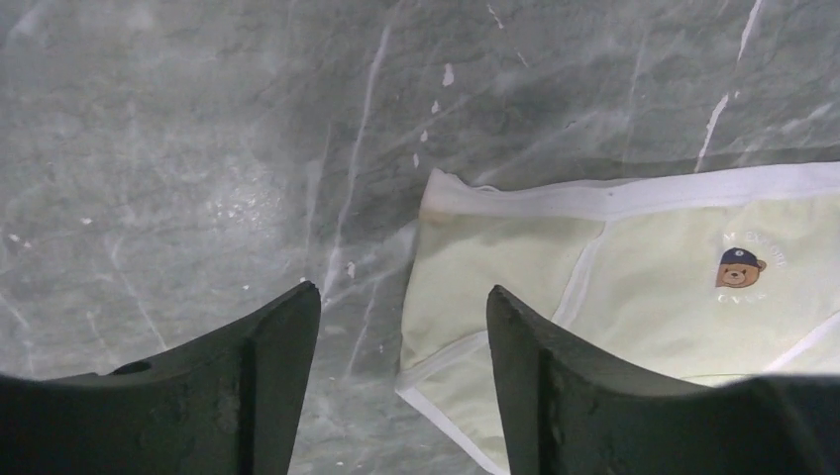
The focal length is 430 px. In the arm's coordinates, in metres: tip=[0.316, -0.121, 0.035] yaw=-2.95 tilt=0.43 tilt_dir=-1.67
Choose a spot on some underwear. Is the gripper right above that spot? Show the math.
Underwear: at (678, 266)
Going straight down, the gripper lands at: (395, 254)
Gap right in the picture: about 0.126 m
Gap up in the picture: about -0.013 m
Picture right, in the arm's axes = (cos(yaw), sin(yaw)) = (cos(-2.95), sin(-2.95)) = (-0.982, -0.190)
Picture up, in the arm's axes = (-sin(yaw), cos(yaw)) = (0.190, -0.982)
Move = gap right * picture right + gap up * picture up = 0.126 * (-0.982, -0.190) + (-0.013) * (0.190, -0.982) = (-0.126, -0.011) m
Goal = tip + move = (0.316, -0.121) + (-0.126, -0.011) = (0.190, -0.132) m
Distance to move = sqrt((-0.126)^2 + (-0.011)^2) = 0.126 m
Lined up (within 0.02 m)? 0.126 >= 0.02, so no
